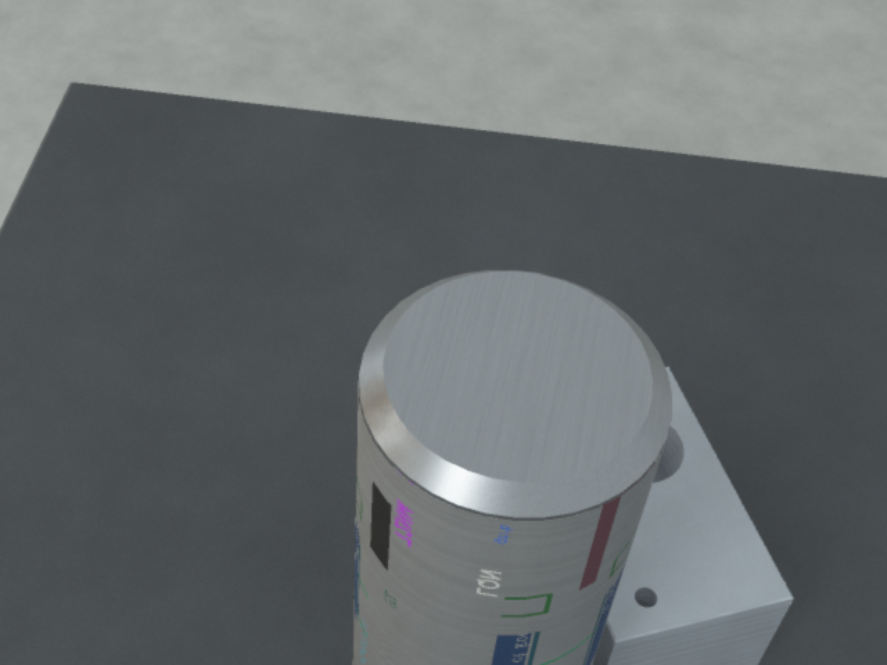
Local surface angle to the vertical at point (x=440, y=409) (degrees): 90°
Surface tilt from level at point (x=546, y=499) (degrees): 45°
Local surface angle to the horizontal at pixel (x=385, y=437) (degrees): 46°
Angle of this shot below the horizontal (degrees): 50°
